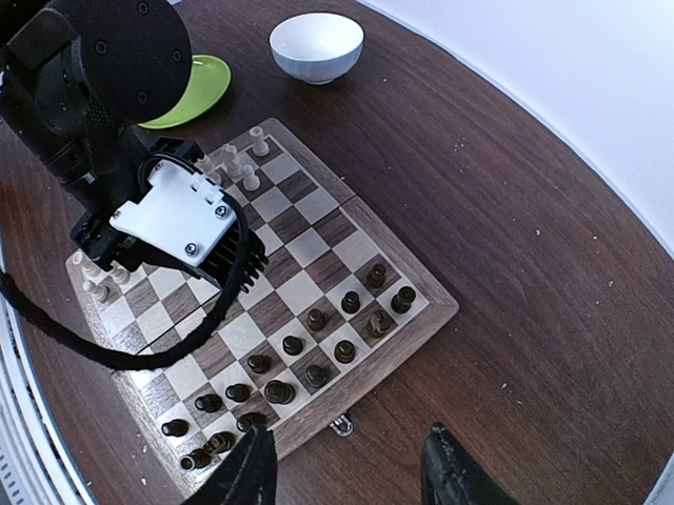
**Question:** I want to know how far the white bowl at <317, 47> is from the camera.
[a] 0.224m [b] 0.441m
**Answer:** b

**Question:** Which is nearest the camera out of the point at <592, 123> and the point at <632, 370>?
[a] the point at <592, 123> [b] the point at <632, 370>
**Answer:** b

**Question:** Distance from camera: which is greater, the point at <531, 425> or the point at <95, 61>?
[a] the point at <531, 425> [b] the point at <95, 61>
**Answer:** a

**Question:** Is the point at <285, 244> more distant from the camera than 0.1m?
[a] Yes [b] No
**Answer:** a

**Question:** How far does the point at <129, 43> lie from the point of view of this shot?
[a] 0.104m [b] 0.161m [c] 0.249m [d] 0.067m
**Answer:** a

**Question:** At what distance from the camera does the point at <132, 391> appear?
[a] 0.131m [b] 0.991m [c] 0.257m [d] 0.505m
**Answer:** c

